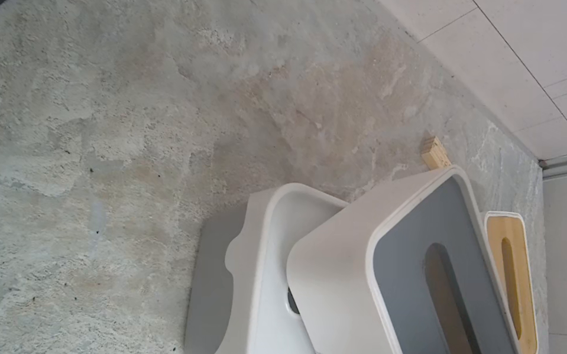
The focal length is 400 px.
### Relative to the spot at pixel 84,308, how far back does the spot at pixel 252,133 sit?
Around 4.0 inches.

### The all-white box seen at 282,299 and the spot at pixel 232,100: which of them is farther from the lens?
The spot at pixel 232,100.

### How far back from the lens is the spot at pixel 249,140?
Around 13.1 inches.

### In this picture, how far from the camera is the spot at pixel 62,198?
Around 9.5 inches.

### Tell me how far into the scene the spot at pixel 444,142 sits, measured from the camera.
Around 21.2 inches.

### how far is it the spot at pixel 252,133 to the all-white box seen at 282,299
Around 6.0 inches.

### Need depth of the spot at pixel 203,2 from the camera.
Around 13.0 inches.

